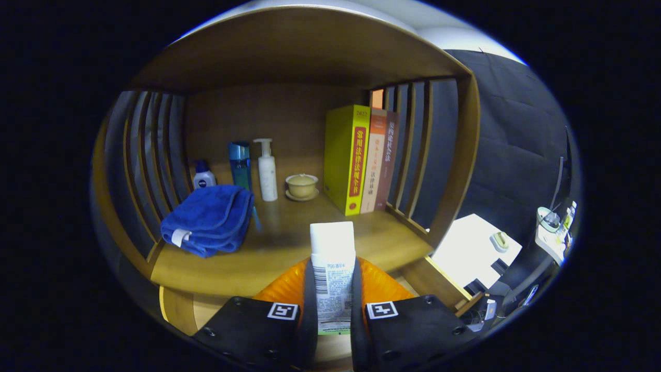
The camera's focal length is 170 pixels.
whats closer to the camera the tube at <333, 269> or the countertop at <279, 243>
The tube.
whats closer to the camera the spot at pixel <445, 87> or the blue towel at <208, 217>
The blue towel at <208, 217>.
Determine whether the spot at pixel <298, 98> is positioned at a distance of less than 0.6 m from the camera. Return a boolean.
True
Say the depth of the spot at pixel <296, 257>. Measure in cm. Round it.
24 cm.
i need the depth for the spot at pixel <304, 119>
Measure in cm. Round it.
41 cm.
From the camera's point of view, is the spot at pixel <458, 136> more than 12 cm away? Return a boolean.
True
